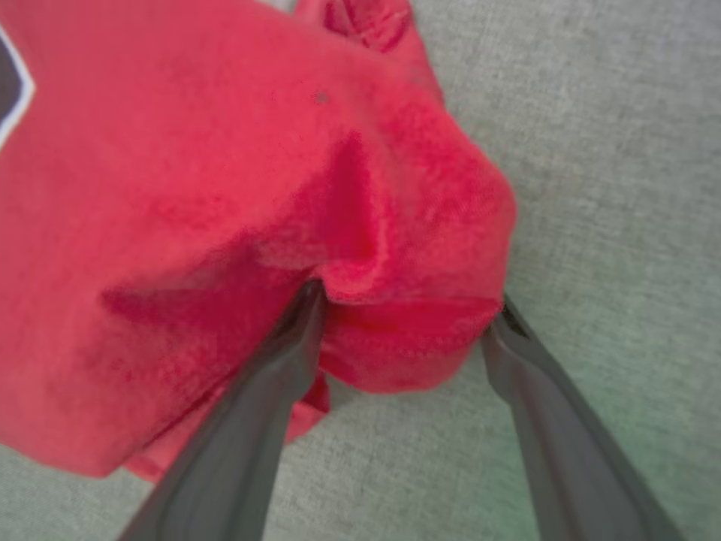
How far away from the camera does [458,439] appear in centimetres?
9.2

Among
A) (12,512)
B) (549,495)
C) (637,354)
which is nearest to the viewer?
(549,495)

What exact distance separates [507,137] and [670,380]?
71 millimetres

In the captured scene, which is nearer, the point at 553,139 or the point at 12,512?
the point at 553,139

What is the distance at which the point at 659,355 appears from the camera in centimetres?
7.9

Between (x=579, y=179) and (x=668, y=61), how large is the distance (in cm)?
3.8

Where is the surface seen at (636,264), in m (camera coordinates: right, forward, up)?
(0.066, 0.081, 0.001)

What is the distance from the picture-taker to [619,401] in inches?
3.21

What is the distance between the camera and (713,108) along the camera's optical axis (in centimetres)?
7.8

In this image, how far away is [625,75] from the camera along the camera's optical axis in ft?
0.273

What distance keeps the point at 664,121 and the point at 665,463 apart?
0.272 ft

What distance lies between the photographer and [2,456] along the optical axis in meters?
0.143

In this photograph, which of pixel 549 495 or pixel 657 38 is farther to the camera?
pixel 657 38

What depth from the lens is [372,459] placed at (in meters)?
0.098

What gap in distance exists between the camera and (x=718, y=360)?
76mm

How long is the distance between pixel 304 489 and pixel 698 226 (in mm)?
123

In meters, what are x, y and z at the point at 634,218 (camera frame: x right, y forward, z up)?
(0.066, 0.082, 0.013)

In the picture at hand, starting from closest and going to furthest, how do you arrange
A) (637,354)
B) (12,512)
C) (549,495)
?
(549,495) → (637,354) → (12,512)

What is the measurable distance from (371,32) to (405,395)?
9.8cm

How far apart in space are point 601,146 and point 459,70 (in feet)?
0.136

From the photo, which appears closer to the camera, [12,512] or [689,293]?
[689,293]

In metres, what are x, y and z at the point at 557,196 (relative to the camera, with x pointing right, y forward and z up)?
(0.049, 0.086, 0.018)

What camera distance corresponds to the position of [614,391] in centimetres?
8.2
